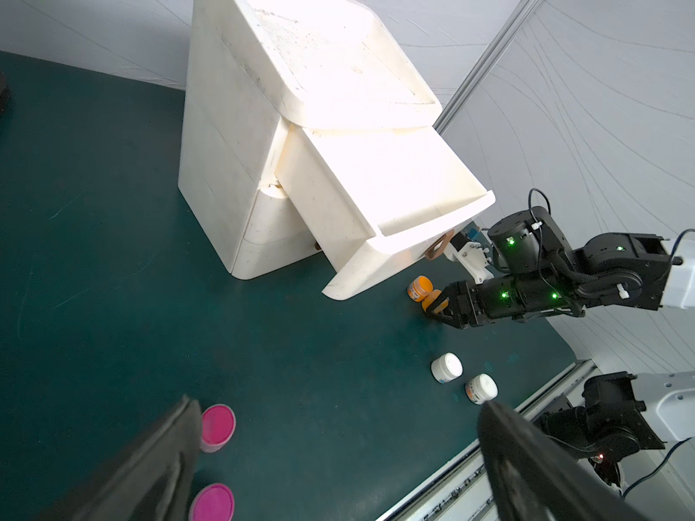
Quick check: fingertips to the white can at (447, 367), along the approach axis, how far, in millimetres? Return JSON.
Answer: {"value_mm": 249}
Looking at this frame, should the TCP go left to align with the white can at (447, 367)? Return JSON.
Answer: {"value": false}
